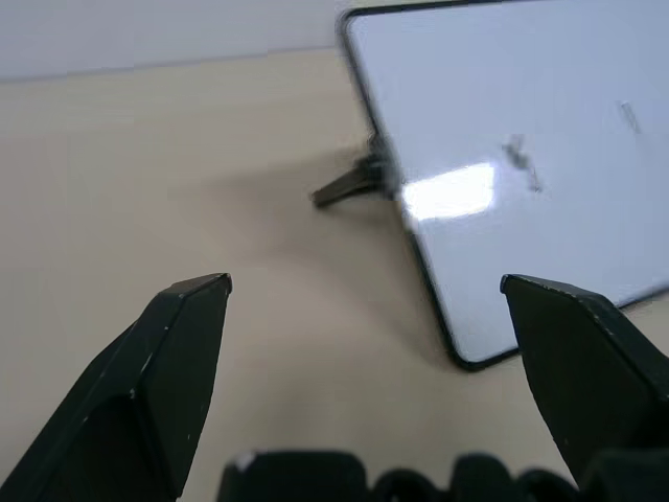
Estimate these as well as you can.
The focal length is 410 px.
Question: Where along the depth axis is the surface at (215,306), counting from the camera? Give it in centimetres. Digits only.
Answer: 9.0

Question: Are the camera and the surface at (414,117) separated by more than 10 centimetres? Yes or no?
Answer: yes

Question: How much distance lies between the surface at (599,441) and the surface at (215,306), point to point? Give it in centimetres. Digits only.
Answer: 7.7

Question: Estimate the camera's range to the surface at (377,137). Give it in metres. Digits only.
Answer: 0.197

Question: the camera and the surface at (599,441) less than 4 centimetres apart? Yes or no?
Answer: no

